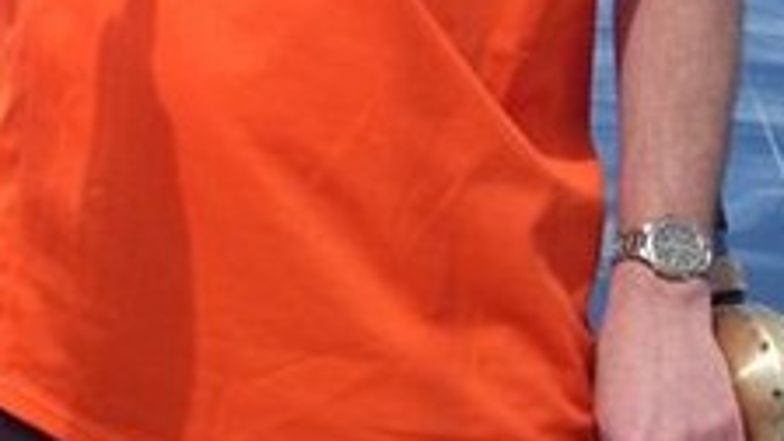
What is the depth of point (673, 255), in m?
2.109
